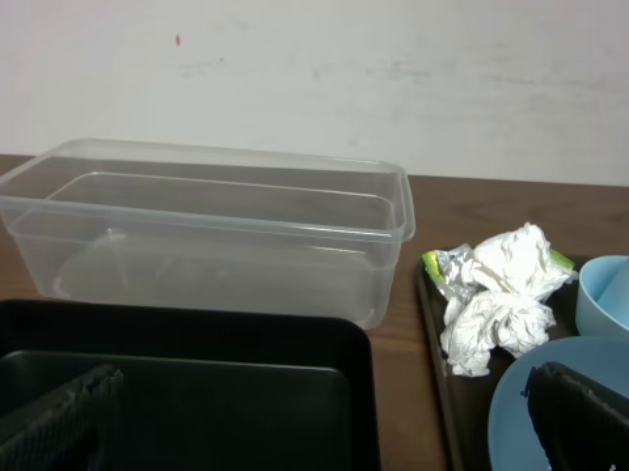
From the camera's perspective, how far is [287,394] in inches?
11.18

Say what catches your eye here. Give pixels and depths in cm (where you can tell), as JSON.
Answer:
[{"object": "shallow black rectangular tray", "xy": [142, 343], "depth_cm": 30.3}, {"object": "clear plastic rectangular tub", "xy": [199, 228]}, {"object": "brown wooden desk", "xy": [533, 202], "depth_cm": 54.1}]

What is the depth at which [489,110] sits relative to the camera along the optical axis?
54.0 centimetres

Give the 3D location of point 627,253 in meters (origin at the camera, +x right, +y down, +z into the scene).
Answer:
(0.336, 0.019, 0.443)

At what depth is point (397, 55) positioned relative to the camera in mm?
511

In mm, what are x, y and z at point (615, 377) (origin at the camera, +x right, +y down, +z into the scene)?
(192, 91, 264)

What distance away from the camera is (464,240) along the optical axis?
18.06 inches

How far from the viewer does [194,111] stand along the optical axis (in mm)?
556

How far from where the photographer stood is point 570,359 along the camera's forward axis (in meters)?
0.27

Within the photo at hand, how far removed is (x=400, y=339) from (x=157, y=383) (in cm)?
18.0

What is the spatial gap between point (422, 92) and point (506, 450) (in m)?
0.42

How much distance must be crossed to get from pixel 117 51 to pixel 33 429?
55.6 centimetres

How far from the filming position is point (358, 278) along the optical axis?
1.018ft

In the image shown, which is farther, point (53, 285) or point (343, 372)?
point (53, 285)

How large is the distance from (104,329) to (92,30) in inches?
15.46

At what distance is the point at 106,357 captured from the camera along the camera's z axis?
30.6 centimetres

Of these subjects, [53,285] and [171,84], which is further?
[171,84]
